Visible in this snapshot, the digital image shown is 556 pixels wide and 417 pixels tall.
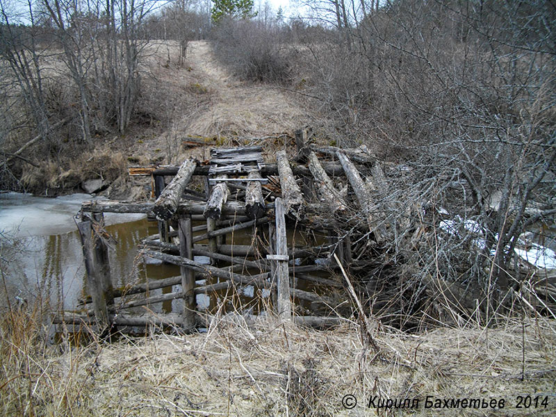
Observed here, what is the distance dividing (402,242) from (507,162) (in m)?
1.37

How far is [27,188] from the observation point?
48.2 ft

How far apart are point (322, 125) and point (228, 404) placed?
500 inches

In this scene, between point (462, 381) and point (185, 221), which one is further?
point (185, 221)

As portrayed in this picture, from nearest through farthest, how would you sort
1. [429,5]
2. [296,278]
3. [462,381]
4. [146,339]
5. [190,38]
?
1. [462,381]
2. [146,339]
3. [296,278]
4. [429,5]
5. [190,38]

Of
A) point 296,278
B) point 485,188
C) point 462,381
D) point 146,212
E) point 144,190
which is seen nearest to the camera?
point 462,381

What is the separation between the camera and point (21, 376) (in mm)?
2268

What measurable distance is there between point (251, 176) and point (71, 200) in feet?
36.2

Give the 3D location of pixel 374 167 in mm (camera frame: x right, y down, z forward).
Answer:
(1775, -744, 6328)

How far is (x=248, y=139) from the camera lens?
13977 mm

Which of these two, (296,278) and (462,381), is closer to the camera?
(462,381)

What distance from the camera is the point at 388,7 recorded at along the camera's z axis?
9523 millimetres

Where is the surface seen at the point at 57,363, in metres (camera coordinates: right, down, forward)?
(-1.74, 1.22, 2.72)

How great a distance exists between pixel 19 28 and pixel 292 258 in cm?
1620

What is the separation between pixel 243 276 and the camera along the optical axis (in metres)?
5.32

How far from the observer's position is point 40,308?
3.29m

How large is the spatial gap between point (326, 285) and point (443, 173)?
9.64ft

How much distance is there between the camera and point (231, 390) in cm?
232

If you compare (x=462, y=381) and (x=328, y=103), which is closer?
(x=462, y=381)

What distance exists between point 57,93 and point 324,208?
17.4 meters

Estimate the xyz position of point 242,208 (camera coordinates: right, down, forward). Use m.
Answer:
(-0.49, 0.00, 4.84)

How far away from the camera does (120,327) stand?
18.9 ft

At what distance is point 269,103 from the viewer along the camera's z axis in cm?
1747
